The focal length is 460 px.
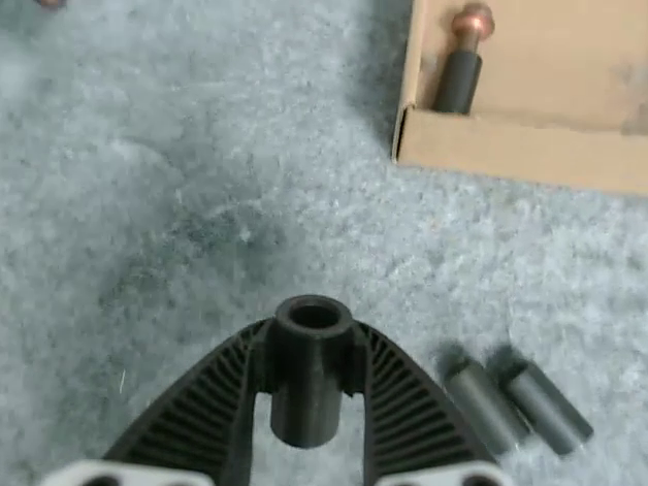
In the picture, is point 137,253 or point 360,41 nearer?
point 137,253

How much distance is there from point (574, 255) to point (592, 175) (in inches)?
1.40

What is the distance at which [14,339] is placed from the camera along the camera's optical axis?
0.213 meters

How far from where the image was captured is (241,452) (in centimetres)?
8.8

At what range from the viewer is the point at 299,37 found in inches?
9.61

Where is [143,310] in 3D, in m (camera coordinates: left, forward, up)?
(0.081, 0.213, -0.030)

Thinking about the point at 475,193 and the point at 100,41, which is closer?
the point at 475,193

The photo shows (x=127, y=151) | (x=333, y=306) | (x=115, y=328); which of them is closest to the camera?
(x=333, y=306)

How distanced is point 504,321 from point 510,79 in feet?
0.388

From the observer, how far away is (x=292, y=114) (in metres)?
0.233

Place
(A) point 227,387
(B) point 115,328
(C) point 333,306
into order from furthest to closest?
(B) point 115,328 > (C) point 333,306 > (A) point 227,387

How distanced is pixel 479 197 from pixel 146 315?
6.38 inches

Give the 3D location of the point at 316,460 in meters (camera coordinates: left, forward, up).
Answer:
(0.003, 0.190, -0.089)

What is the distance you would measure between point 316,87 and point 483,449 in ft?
0.643

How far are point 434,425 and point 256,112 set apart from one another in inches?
7.33

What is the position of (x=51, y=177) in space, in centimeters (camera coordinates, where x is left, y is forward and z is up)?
(13.4, 23.2, 3.2)

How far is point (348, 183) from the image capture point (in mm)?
222

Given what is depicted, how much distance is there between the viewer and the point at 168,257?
0.218 m

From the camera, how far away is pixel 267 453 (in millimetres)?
192

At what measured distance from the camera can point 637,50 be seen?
228mm

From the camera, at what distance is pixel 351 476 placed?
18.8 cm

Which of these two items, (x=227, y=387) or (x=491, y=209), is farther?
(x=491, y=209)

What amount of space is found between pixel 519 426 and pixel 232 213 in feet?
0.500
